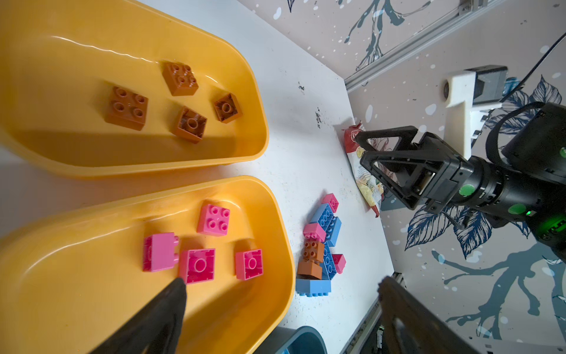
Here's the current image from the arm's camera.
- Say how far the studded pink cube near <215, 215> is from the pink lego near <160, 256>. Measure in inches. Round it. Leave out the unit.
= 3
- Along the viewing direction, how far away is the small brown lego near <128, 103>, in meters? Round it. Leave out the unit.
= 0.21
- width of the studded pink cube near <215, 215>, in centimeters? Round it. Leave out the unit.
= 3
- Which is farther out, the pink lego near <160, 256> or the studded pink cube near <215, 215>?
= studded pink cube
